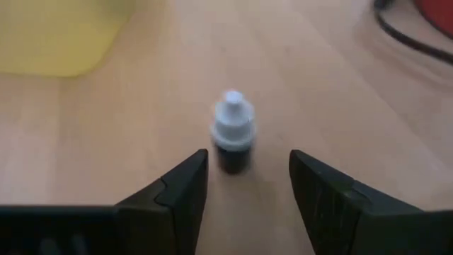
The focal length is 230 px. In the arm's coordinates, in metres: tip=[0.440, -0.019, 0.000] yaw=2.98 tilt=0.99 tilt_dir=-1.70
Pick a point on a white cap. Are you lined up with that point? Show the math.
White cap: pixel (233, 132)
Going straight down, the gripper lands at: (248, 165)
Gap right in the image ≈ -0.005 m
Gap up in the image ≈ -0.004 m
Image right, in the arm's axes = (cos(yaw), sin(yaw)) = (cos(2.98), sin(2.98)) = (-0.987, 0.161)
Image up, in the arm's axes = (-sin(yaw), cos(yaw)) = (-0.161, -0.987)
Move = gap right × image right + gap up × image up = -0.005 × (-0.987, 0.161) + (-0.004) × (-0.161, -0.987) = (0.006, 0.003) m
New position = tip + move = (0.440, -0.019) + (0.006, 0.003) = (0.446, -0.016) m
Distance to move = √(0.006² + 0.003²) = 0.007 m
Lined up (within 0.02 m)? 0.007 < 0.02, so yes
